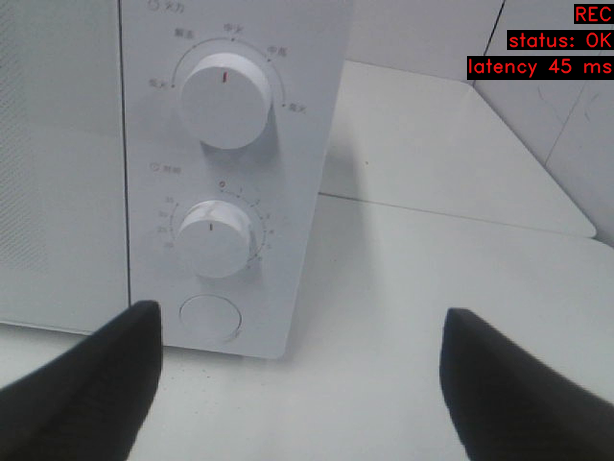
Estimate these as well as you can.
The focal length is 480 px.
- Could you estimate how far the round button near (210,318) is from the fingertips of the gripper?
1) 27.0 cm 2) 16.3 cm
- 2) 16.3 cm
